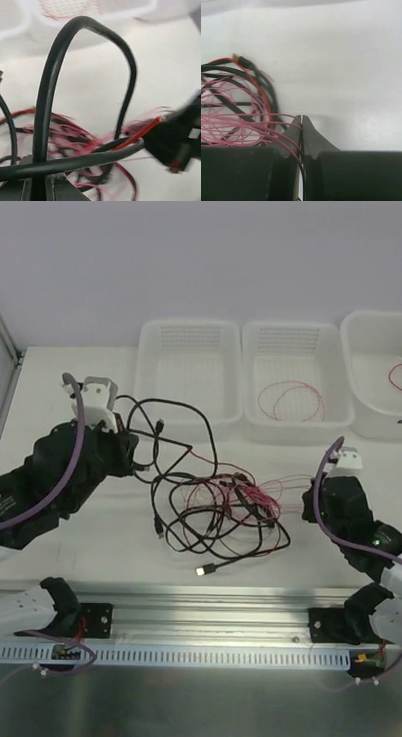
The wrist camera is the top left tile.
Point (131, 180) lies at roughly 22 inches from the camera.
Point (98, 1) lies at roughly 28 inches from the camera.
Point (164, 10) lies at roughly 28 inches from the camera.
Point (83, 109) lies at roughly 23 inches from the camera.
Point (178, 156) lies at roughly 16 inches from the camera.
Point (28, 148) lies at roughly 19 inches from the camera.
